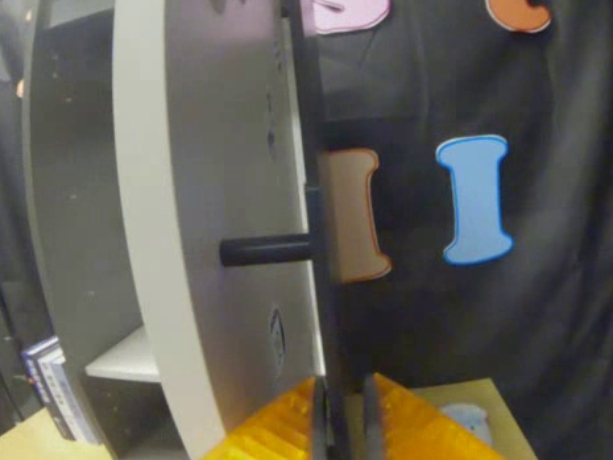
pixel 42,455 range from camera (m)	0.681
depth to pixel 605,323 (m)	0.789
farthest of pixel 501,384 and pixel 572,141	pixel 501,384
